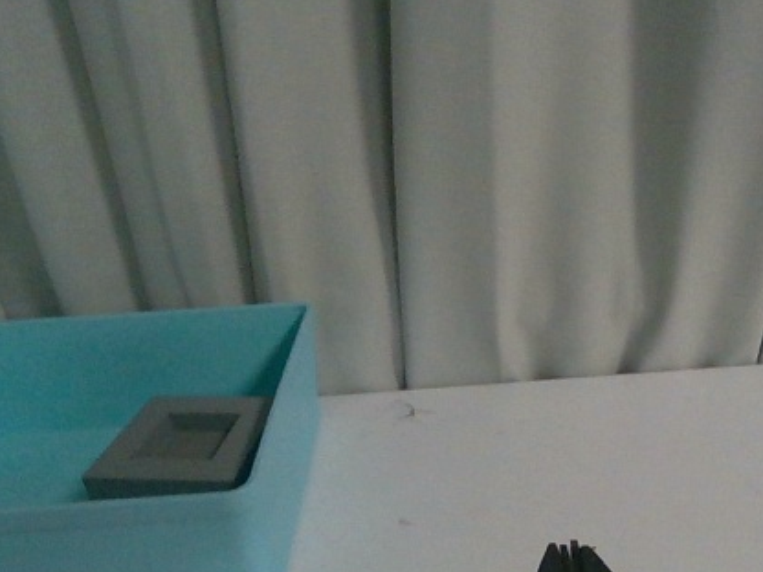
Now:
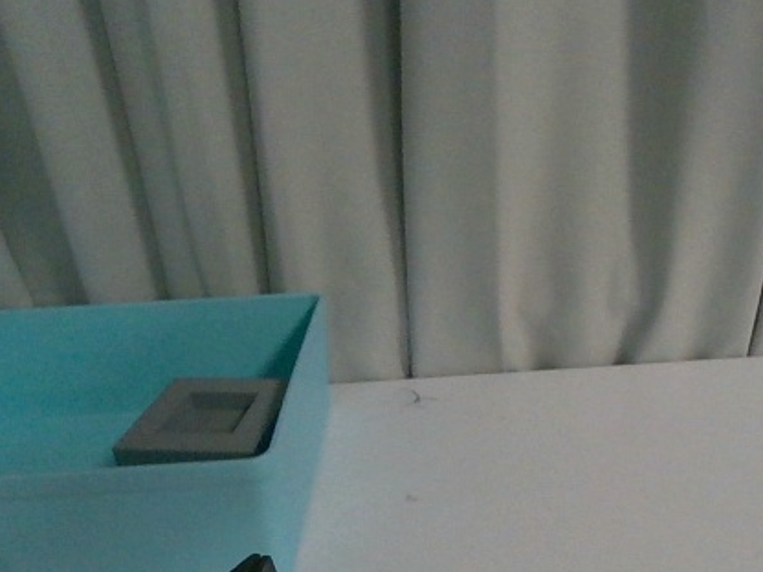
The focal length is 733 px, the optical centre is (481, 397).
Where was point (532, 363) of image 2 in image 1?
[532, 373]
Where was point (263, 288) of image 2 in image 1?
[247, 295]
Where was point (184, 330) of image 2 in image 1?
[164, 343]
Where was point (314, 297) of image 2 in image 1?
[301, 307]
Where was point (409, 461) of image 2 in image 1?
[404, 480]
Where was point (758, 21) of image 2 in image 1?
out of view
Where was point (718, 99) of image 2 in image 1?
[728, 96]
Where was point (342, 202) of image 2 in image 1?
[330, 206]
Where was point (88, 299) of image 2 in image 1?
[62, 306]
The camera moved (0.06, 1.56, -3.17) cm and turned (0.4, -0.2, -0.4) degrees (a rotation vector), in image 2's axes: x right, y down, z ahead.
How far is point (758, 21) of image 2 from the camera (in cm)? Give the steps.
In image 1: out of view, so can't triangulate
Depth by eye ≈ 52.3 cm
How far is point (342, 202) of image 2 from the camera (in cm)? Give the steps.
In image 1: (330, 206)
Lens distortion: small
With the camera's turn undone = (330, 206) rotated by (-0.4, 0.2, 0.4) degrees = (334, 211)
Parallax in y = 211 − 202 = 9 px, too small to triangulate
Depth by eye ≈ 59.5 cm
